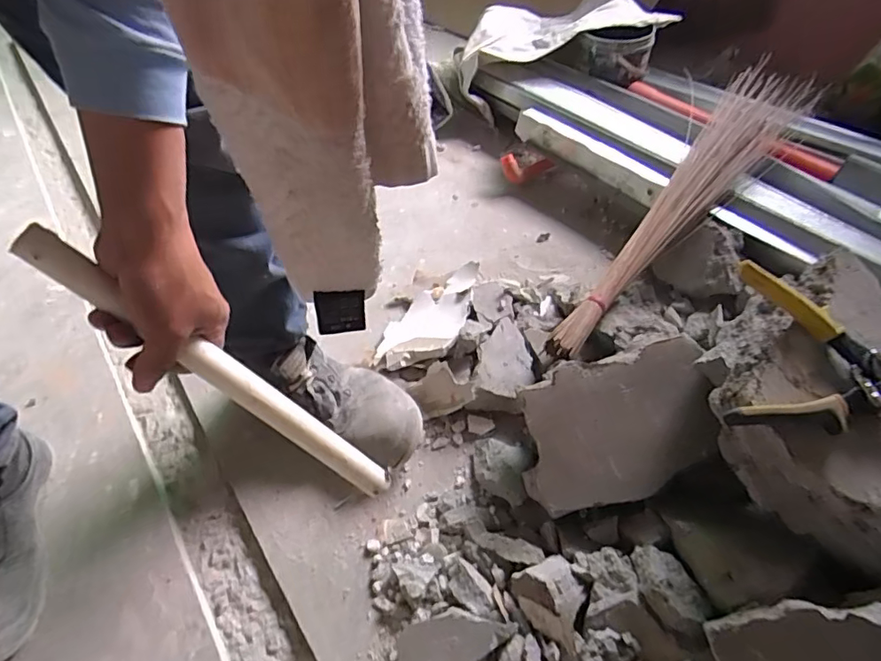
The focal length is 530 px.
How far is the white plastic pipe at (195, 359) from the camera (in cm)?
42.0
